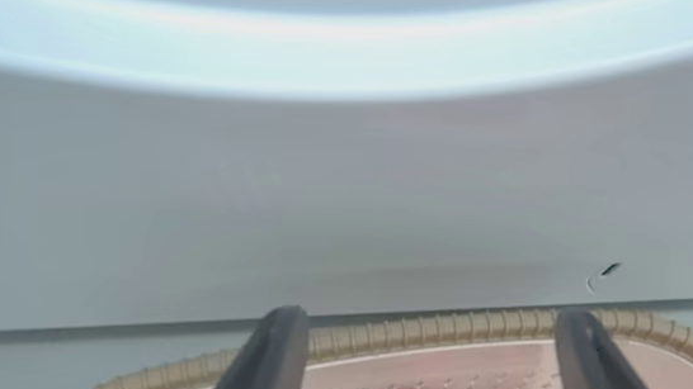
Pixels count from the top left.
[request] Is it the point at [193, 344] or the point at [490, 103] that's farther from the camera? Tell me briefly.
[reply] Probably the point at [193, 344].
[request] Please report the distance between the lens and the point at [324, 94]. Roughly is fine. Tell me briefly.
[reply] 159 millimetres.
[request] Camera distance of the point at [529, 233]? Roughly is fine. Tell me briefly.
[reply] About 239 millimetres from the camera.
